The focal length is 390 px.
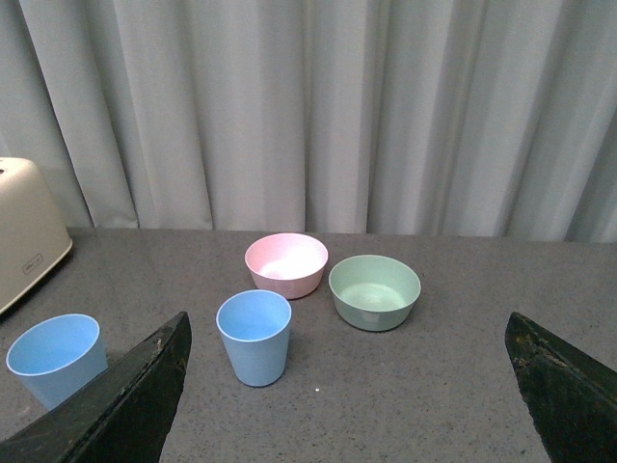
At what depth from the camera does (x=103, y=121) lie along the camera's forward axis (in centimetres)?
60.7

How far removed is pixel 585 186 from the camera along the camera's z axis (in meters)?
0.657

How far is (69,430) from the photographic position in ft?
0.202

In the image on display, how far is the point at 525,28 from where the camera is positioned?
54.0 centimetres

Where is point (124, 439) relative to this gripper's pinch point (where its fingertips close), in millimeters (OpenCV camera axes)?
(-42, 15, -30)

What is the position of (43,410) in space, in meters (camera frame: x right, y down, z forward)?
(-0.273, 0.179, 0.391)

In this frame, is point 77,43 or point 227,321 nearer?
point 227,321

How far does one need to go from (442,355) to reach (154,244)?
49.5cm

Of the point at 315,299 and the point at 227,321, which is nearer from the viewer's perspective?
the point at 227,321

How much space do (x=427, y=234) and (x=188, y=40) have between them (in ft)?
1.717

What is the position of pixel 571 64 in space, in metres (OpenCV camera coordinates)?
(0.396, -0.260, 0.574)

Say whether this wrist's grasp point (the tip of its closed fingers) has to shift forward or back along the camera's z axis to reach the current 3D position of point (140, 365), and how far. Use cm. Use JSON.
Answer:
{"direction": "back", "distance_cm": 2.3}

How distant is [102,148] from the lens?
62.4 centimetres

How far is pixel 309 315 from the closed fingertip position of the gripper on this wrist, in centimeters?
42.0

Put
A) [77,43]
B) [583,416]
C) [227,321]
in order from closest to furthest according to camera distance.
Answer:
[583,416] < [227,321] < [77,43]

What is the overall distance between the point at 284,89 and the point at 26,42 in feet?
1.255

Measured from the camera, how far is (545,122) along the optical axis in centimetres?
62.6

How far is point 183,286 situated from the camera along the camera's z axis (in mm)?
567

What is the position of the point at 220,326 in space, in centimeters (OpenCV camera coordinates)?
(-9.0, 9.1, 38.8)

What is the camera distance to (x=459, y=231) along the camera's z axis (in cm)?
73.0

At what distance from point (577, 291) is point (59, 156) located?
846 millimetres

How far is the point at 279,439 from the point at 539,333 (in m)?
0.335

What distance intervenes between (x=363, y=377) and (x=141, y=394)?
383mm

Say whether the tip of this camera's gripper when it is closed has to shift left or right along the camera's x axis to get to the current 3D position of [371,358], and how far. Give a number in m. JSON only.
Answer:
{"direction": "right", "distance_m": 0.065}

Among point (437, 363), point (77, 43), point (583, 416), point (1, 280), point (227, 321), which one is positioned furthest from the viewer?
point (77, 43)

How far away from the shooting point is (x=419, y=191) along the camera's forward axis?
0.667 m
